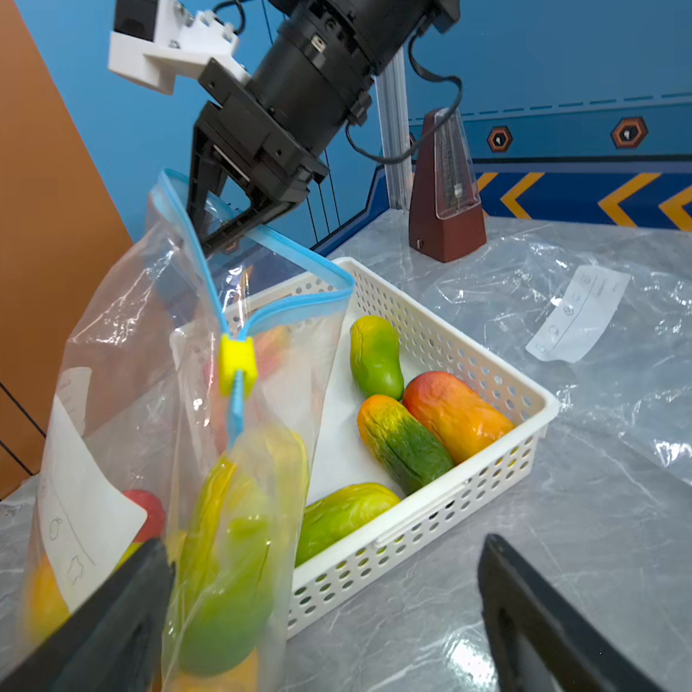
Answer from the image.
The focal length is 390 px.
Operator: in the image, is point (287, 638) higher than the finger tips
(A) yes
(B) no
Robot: B
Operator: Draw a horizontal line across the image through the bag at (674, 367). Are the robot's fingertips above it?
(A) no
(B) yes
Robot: A
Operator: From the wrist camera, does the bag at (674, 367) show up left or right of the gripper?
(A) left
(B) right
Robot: B
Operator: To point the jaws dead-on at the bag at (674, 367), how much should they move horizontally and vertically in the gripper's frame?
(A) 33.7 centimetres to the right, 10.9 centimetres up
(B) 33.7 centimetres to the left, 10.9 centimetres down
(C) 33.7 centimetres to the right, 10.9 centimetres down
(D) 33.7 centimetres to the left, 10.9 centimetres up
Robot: C
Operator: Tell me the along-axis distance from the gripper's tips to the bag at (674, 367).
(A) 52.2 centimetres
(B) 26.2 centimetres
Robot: B
